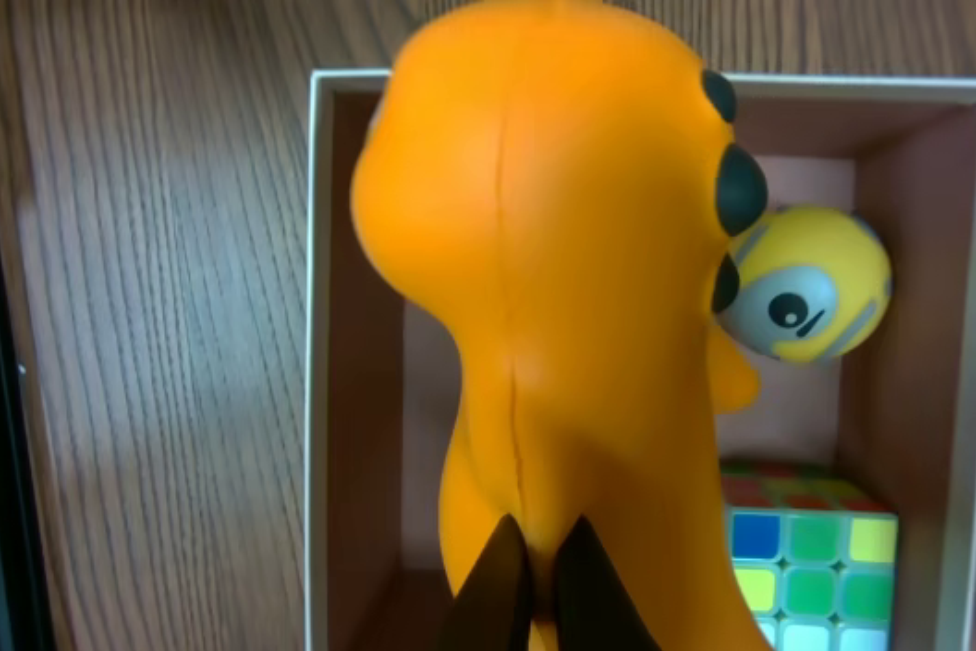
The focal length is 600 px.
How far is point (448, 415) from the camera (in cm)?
26.5
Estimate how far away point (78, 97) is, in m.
0.269
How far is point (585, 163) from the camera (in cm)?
7.8
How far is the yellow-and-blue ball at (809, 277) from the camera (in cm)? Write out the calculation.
Actual span ≈ 5.3 cm
Opposite edges: (795, 362), (821, 208)
Span in the image = √((821 − 795)² + (362 − 208)²) = 156 px
Distance from the camera = focal length × actual span ÷ span in the image = 600 × 5.3 ÷ 156 = 20.4 cm
